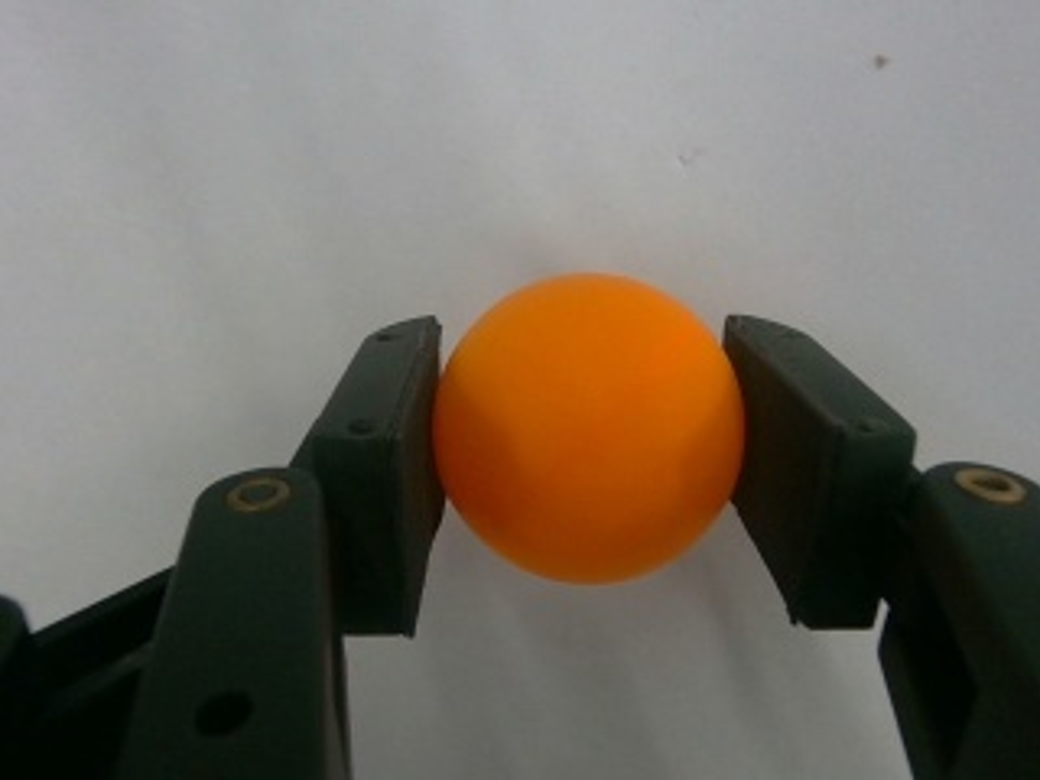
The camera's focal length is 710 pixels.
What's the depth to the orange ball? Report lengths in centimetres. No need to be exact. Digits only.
9
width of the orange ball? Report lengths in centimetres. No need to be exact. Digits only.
4
